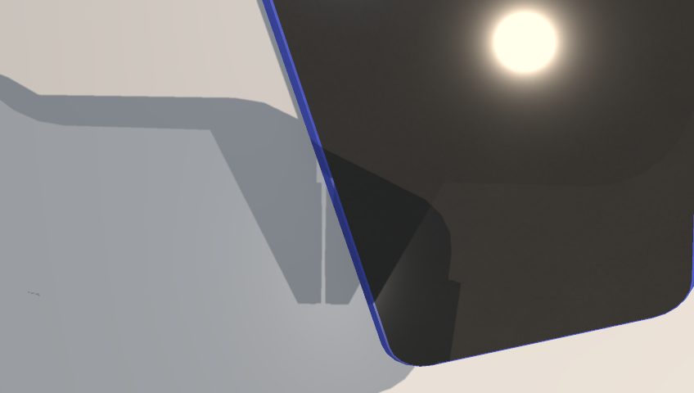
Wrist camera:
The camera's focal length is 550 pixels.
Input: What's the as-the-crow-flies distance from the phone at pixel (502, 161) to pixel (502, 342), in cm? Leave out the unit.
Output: 4.8
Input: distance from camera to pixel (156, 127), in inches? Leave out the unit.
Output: 4.4
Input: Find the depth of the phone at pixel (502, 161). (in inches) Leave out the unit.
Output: 4.2
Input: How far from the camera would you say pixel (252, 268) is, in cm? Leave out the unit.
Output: 12.9
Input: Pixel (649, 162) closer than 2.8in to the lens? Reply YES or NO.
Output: NO
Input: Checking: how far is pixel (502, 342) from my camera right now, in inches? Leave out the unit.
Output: 5.2
